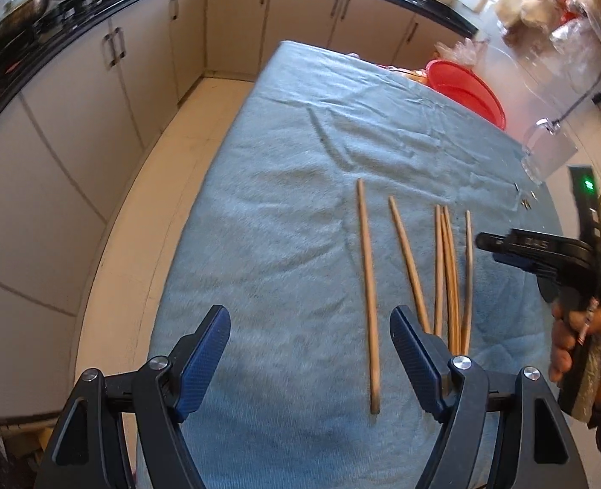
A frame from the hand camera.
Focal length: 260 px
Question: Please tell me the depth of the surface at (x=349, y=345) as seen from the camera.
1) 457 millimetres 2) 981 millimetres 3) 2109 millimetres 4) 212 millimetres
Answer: 4

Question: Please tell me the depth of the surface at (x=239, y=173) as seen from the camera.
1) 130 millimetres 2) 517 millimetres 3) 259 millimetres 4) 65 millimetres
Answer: 3

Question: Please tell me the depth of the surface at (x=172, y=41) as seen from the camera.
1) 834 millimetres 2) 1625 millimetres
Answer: 1

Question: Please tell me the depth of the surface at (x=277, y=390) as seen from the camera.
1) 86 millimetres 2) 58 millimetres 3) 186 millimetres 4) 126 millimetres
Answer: 3

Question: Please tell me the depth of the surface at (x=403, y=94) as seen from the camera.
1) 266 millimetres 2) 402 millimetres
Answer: 2

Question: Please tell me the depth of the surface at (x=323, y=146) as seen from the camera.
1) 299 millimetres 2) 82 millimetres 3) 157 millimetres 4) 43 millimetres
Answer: 1

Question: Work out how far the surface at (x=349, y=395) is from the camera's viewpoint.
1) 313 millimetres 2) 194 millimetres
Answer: 2

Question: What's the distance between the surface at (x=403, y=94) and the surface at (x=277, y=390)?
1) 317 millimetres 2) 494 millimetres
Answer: 2

